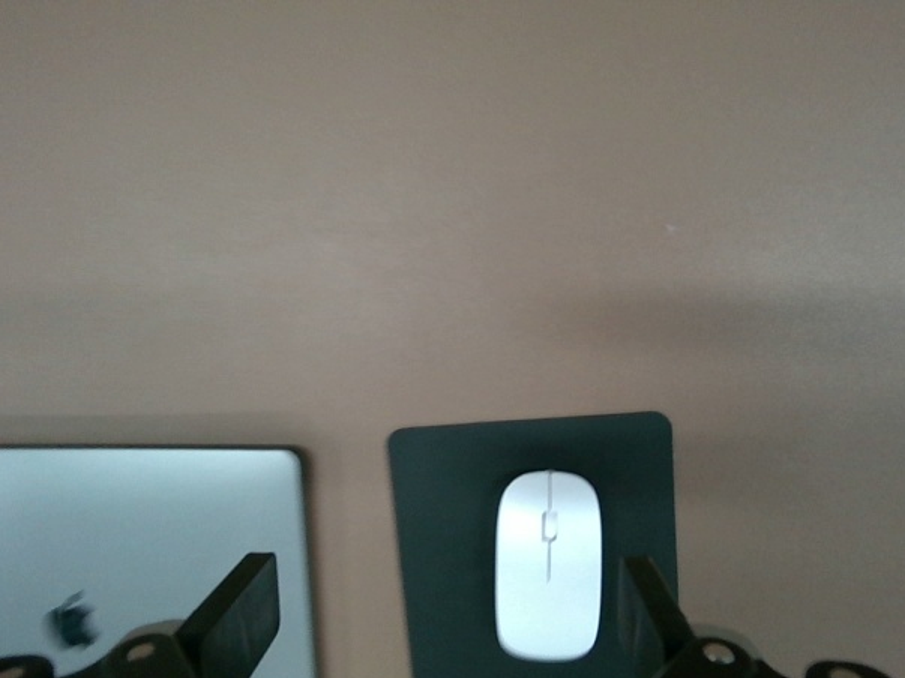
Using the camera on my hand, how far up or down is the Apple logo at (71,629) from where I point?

0.116 m down in the tool frame.

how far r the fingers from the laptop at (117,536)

That's about 0.281 m.

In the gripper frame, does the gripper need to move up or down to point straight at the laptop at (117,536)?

It's down.

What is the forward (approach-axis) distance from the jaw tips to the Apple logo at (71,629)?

Looks like 0.182 m.

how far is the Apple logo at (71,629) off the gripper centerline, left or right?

Probably 0.245 m to the left.

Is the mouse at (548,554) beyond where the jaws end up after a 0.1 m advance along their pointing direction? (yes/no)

yes

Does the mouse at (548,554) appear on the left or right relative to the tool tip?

Right, no doubt.

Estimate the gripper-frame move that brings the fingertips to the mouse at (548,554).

The gripper should go 0.046 m to the right, 0.057 m down and 0.156 m forward.

